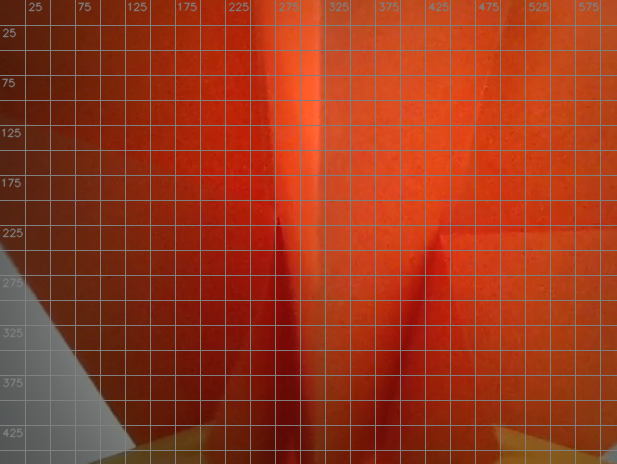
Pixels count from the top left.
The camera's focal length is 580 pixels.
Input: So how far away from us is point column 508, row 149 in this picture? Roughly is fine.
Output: 8 centimeters
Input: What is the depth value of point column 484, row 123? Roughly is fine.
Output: 8 centimeters
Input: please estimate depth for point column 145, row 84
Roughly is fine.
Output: 7 centimeters
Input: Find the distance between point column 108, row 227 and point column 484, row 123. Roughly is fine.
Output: 5 centimeters
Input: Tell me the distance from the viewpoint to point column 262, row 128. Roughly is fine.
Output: 8 centimeters
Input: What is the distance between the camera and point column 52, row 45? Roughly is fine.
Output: 7 centimeters
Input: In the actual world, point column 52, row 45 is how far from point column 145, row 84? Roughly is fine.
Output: 1 centimeter
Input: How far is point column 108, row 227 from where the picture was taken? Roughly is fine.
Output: 7 centimeters
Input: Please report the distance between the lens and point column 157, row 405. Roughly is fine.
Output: 8 centimeters
